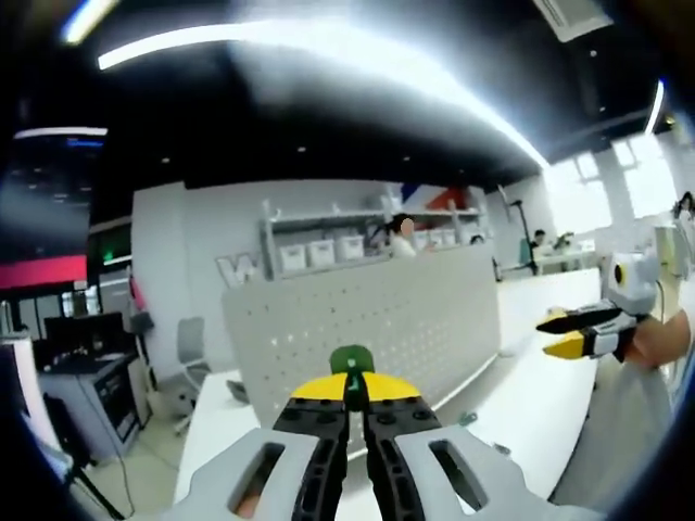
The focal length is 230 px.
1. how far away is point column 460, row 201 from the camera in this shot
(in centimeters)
about 453.5 centimeters
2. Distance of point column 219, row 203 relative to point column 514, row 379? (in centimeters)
about 314.7 centimeters
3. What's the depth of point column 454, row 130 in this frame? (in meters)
about 2.474 meters
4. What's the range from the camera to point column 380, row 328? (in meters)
about 0.405 meters
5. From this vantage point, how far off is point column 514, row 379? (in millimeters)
about 438 millimeters
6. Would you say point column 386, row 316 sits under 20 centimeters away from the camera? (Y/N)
N
